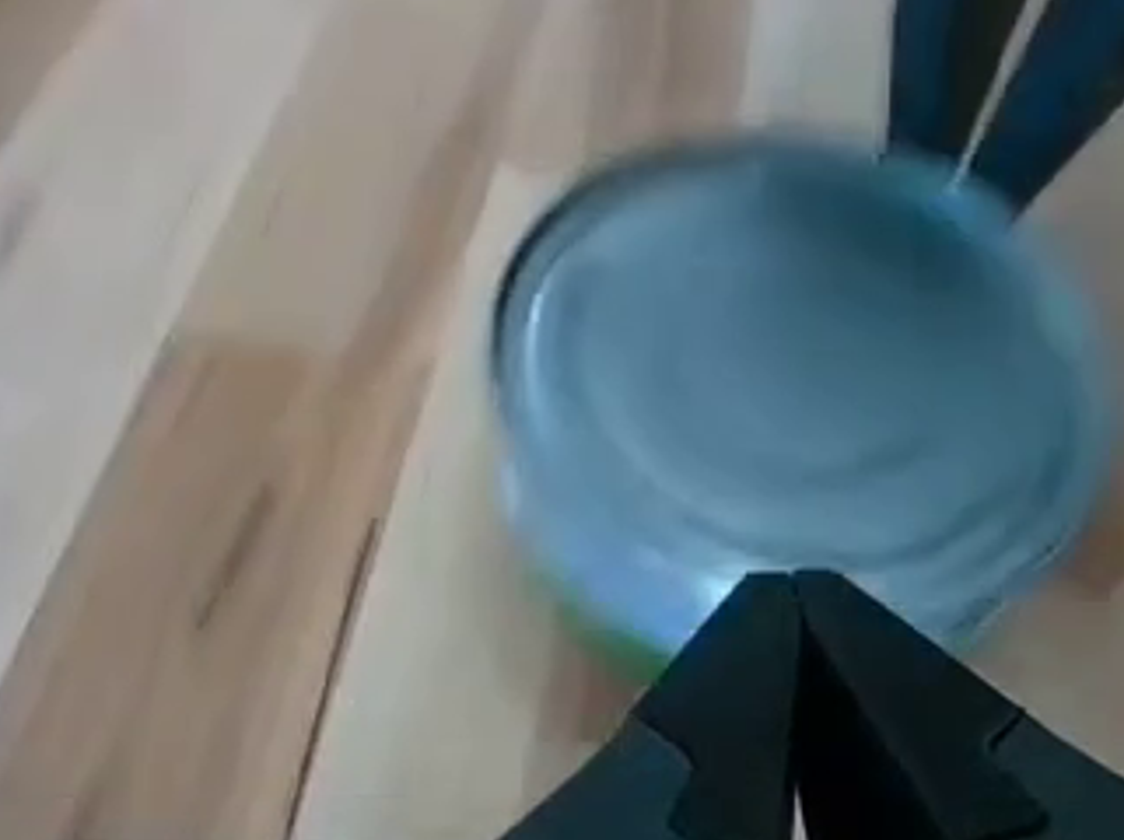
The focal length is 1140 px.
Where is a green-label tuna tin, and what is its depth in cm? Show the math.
Location: (803, 386)
Endpoints: (501, 414), (1106, 379)
Size in the image = √((1106 - 501)² + (414 - 379)²) = 606 px
True size ≈ 7.7 cm
Depth = focal length · true size / size in the image = 1140 · 7.7 / 606 = 14.5 cm
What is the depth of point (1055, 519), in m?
0.135
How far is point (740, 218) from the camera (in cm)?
15.5
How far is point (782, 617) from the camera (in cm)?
9.3
